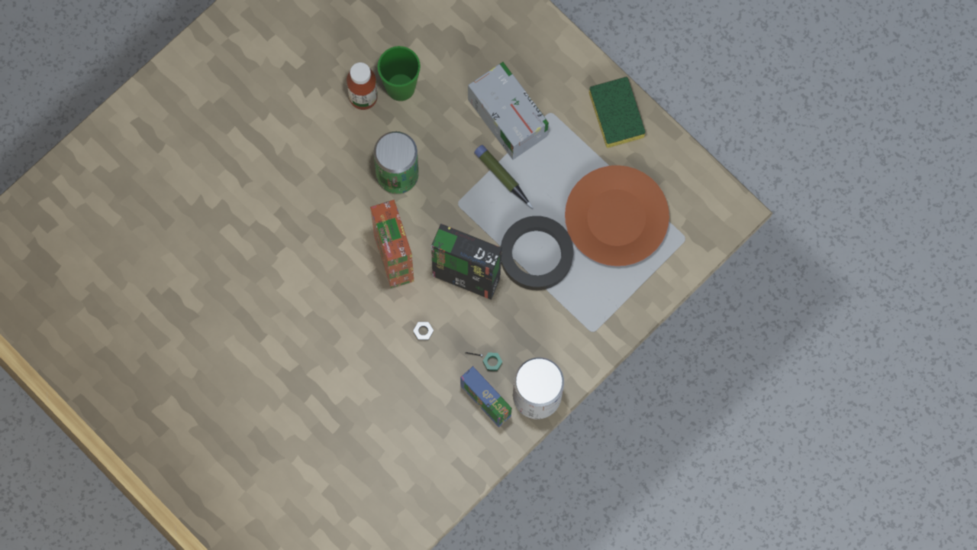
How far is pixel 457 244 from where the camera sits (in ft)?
11.491

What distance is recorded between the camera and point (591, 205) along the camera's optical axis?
3.708 m

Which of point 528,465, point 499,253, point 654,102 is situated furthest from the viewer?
point 528,465

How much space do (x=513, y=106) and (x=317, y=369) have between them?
0.499m

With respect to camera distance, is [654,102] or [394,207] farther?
[654,102]

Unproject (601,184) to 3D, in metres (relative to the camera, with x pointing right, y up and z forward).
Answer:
(0.175, 0.140, 3.710)

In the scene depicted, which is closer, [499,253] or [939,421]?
[499,253]

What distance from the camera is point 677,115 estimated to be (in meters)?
4.533

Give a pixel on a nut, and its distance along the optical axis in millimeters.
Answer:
(491, 367), 3638 millimeters

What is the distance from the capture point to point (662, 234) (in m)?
3.685

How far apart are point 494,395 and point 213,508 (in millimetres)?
456

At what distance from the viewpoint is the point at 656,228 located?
369.2cm

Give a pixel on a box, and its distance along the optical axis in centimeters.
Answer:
[465, 261], 350.9 centimeters

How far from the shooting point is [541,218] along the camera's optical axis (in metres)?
3.681

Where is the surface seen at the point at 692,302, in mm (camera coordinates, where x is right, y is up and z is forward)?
(378, -52, 4447)

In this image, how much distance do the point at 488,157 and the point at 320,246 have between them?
294mm

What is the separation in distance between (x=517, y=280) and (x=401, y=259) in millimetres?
217

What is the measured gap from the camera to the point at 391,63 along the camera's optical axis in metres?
3.713

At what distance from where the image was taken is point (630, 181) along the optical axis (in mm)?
3711
